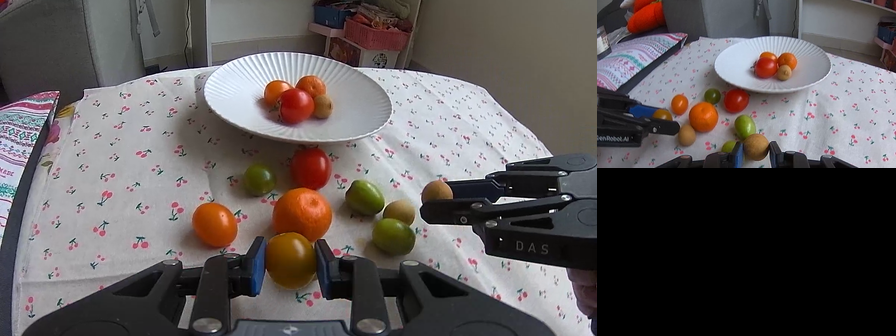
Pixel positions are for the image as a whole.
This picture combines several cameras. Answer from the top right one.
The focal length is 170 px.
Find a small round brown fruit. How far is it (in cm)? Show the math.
Location: (756, 149)
Edges: (754, 133), (758, 161)
Apparent span = √((758 − 754)² + (161 − 133)²) = 28 px
True span ≈ 2.3 cm
Distance = focal length × true span / apparent span = 170 × 2.3 / 28 = 14.0 cm
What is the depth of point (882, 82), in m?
0.291
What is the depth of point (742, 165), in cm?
18.9
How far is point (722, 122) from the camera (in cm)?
24.2
